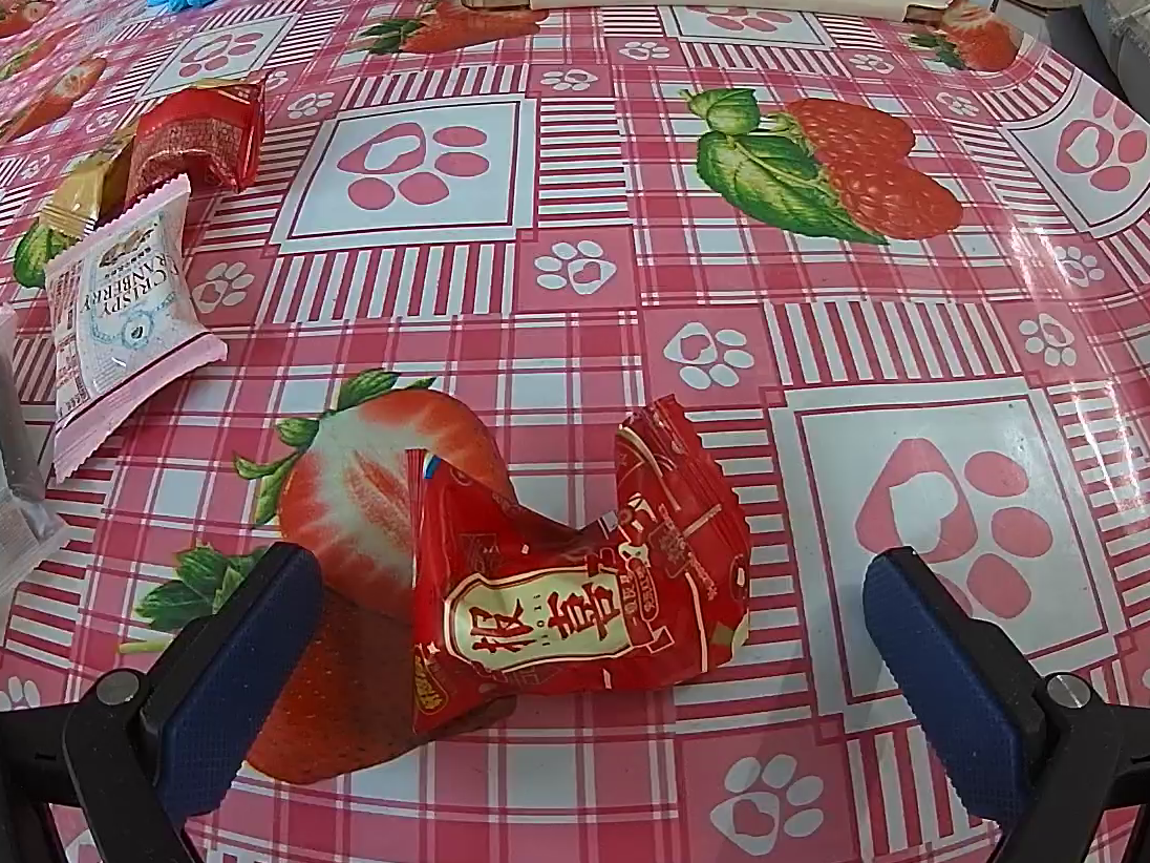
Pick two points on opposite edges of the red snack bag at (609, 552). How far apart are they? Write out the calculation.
Actual size ≈ 5.2 cm
Edge pixels: (414, 591), (746, 526)
Apparent size = √((746 - 414)² + (591 - 526)²) = 338 px
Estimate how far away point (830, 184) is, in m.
0.179
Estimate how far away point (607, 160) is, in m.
0.184
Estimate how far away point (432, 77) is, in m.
0.217
